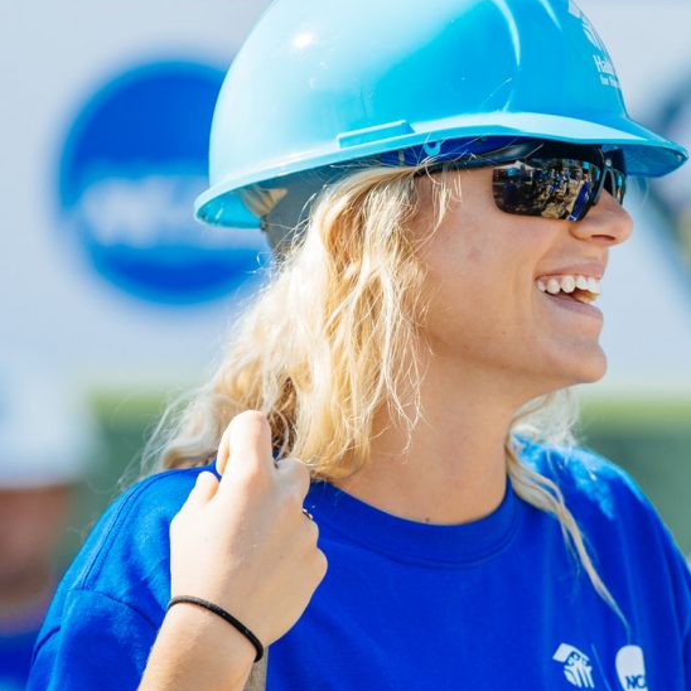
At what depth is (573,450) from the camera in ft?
14.3

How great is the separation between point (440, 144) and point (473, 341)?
25 centimetres

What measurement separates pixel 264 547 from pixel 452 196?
87cm

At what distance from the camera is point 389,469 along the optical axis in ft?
12.4

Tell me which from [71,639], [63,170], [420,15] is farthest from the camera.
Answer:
[63,170]

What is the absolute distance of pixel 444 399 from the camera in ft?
12.6

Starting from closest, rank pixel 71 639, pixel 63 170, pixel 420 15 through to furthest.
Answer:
pixel 71 639 → pixel 420 15 → pixel 63 170

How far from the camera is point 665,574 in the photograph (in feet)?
13.2

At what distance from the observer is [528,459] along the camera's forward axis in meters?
4.25

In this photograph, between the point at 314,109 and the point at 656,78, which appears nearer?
the point at 314,109

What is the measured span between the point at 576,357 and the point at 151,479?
563 millimetres

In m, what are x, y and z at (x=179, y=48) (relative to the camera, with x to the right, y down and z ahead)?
(-0.46, -0.82, 8.32)

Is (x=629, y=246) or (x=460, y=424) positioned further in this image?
(x=629, y=246)

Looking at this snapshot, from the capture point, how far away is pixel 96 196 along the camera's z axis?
8292mm

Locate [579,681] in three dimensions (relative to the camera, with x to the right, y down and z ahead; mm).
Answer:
(283, 407, 3655)

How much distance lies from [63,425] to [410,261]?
4912mm

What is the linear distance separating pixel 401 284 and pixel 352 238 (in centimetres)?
11

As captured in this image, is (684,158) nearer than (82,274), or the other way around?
(684,158)

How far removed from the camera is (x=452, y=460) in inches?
151

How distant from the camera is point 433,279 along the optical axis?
12.2 feet

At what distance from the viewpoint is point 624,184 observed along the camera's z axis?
4020 millimetres

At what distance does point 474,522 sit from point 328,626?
0.45m

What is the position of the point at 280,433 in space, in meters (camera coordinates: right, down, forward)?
(-0.08, 0.11, 3.90)
